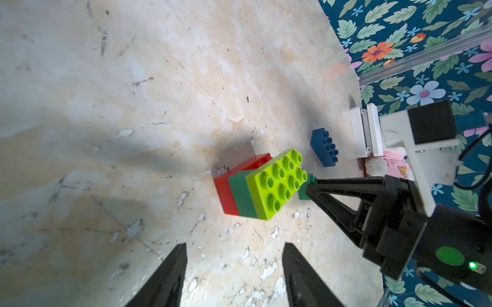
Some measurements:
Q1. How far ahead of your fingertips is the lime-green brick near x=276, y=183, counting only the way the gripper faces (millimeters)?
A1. Along the gripper's pointing direction, the lime-green brick near x=276, y=183 lies ahead of the fingertips by 43 mm.

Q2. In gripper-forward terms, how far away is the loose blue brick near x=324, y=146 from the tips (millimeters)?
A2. The axial distance from the jaws to the loose blue brick near x=324, y=146 is 198 mm.

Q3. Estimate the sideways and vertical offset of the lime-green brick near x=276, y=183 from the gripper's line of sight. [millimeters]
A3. Relative to where the gripper currently aims, the lime-green brick near x=276, y=183 lies 30 mm right and 12 mm up.

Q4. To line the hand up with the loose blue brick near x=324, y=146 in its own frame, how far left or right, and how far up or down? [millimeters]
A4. To line the gripper up with the loose blue brick near x=324, y=146 in its own frame, it should move 146 mm right and 29 mm down.

